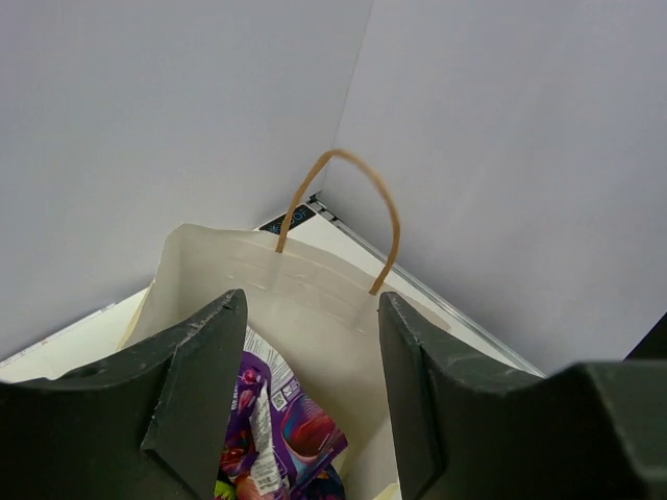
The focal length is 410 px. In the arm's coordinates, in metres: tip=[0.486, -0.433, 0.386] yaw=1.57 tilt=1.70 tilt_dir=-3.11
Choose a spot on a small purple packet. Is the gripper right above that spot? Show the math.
Small purple packet: pixel (283, 440)
Going straight down, the gripper lands at: (262, 458)
Error right in the picture ~ 0.013 m
Error up in the picture ~ 0.016 m
Picture right, in the arm's axes = (cos(yaw), sin(yaw)) = (cos(1.57), sin(1.57)) = (0.001, 1.000)
Picture up, in the arm's axes = (-sin(yaw), cos(yaw)) = (-1.000, 0.001)
Move = error right * picture right + error up * picture up = 0.013 * (0.001, 1.000) + 0.016 * (-1.000, 0.001) = (-0.016, 0.013) m
Target = tip + move = (0.486, -0.433) + (-0.016, 0.013) = (0.470, -0.420) m
Length of the move = sqrt((-0.016)**2 + 0.013**2) = 0.021 m
Lined up (within 0.02 m)? 0.021 >= 0.02, so no
